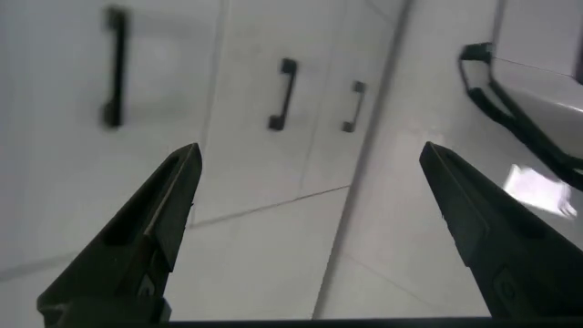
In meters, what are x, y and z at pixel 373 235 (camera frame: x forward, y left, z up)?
(0.815, -0.232, -0.182)

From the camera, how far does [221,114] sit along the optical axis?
0.389 meters

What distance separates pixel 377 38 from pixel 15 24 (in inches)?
22.93

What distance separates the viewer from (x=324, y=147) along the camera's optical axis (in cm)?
59.3

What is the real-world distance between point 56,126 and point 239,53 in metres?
0.213

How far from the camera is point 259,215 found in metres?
0.510

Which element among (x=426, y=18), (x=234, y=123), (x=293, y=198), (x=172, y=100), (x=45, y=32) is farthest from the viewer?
(x=426, y=18)

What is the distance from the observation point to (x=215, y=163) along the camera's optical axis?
0.406 meters

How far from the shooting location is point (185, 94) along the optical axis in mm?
343

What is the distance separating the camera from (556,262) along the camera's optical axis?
71 millimetres

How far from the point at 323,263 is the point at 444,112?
47.1 centimetres

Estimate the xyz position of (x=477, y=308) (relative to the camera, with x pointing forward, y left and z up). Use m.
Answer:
(0.666, -0.430, -0.315)

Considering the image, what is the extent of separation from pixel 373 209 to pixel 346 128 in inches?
11.51

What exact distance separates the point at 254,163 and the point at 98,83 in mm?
234

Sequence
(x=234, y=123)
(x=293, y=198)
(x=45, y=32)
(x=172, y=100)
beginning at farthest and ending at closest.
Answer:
(x=293, y=198) > (x=234, y=123) > (x=172, y=100) > (x=45, y=32)

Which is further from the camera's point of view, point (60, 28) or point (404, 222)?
point (404, 222)

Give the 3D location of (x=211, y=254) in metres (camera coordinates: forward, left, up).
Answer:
(0.456, 0.117, -0.131)

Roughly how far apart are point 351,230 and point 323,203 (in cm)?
24.0

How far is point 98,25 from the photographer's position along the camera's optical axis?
0.262 metres

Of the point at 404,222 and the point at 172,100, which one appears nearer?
the point at 172,100

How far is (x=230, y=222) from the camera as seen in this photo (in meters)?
0.464

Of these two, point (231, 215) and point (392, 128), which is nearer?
point (231, 215)

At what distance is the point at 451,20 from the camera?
2.236ft
